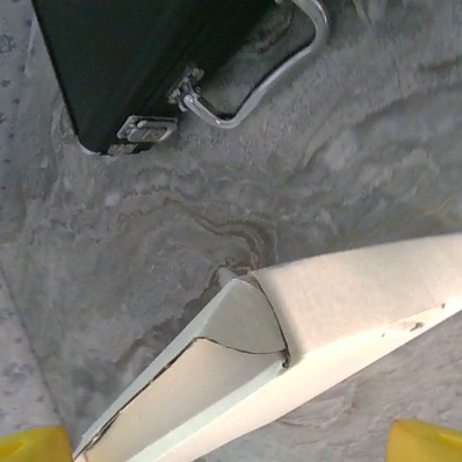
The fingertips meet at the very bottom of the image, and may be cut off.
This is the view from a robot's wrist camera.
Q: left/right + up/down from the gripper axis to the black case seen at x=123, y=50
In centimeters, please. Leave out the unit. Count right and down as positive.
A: (-6.1, -7.8)
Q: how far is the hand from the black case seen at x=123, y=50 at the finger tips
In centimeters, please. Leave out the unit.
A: 25.4
